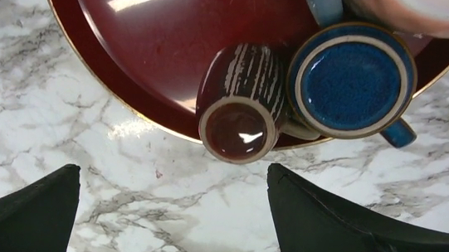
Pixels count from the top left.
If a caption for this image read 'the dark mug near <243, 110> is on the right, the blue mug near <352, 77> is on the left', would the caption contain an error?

yes

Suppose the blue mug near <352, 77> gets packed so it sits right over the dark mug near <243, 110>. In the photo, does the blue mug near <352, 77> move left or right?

left

